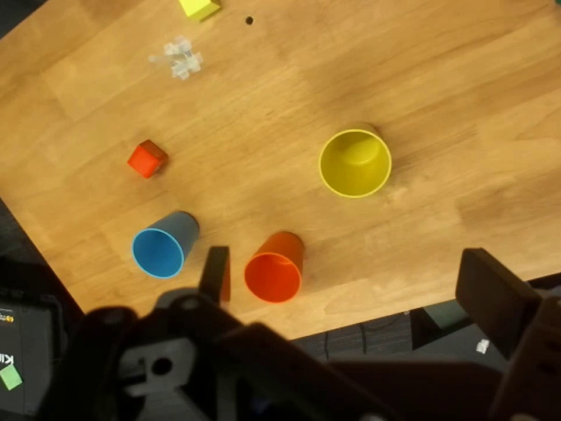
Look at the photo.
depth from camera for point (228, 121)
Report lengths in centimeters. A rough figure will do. 56 centimeters
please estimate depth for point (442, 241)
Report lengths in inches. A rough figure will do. 22 inches
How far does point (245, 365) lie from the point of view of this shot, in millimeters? 85 millimeters
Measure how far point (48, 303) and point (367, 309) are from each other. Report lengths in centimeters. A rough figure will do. 124 centimeters
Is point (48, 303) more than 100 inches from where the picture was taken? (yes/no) no
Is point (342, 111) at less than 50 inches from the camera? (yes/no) yes
